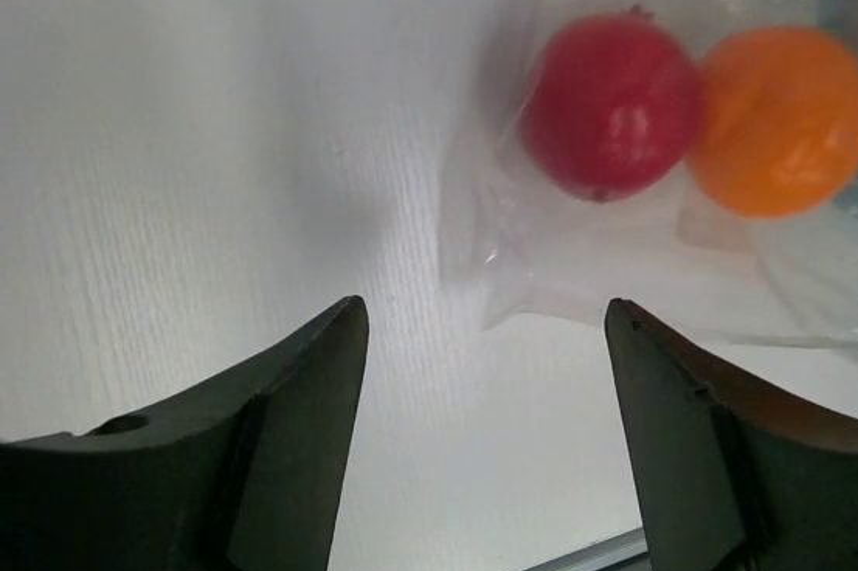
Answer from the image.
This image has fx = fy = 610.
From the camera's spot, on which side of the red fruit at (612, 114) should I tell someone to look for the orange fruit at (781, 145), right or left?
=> right
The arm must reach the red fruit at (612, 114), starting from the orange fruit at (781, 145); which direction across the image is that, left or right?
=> left
